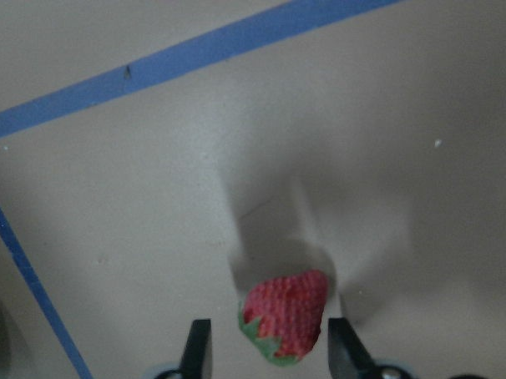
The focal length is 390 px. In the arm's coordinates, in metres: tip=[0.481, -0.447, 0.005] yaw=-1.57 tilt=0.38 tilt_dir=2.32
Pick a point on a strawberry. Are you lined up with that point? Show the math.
Strawberry: at (280, 316)
Where the gripper would land: (269, 341)
Error right in the image ~ 0.007 m
Error up in the image ~ 0.021 m
Image right, in the arm's axes = (cos(yaw), sin(yaw)) = (cos(-1.57), sin(-1.57)) = (0.001, -1.000)
Image up, in the arm's axes = (-sin(yaw), cos(yaw)) = (1.000, 0.001)
Move = error right * image right + error up * image up = 0.007 * (0.001, -1.000) + 0.021 * (1.000, 0.001) = (0.021, -0.007) m
Goal = tip + move = (0.481, -0.447) + (0.021, -0.007) = (0.502, -0.454) m
Length of the move = sqrt(0.021**2 + (-0.007)**2) = 0.022 m
Lined up (within 0.02 m)? 0.022 >= 0.02, so no
